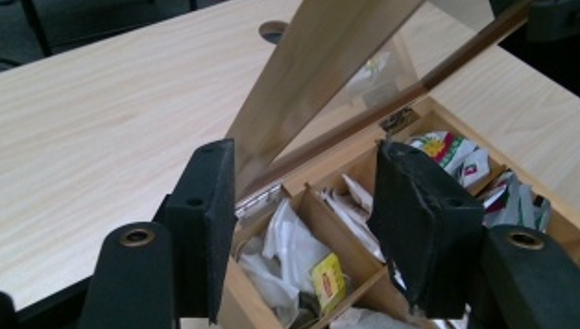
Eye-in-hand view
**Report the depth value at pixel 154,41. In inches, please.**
17.1 inches

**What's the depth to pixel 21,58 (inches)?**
48.4 inches

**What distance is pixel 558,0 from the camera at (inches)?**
8.7 inches

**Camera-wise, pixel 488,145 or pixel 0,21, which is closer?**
pixel 488,145

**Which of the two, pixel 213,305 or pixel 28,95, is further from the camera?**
pixel 28,95

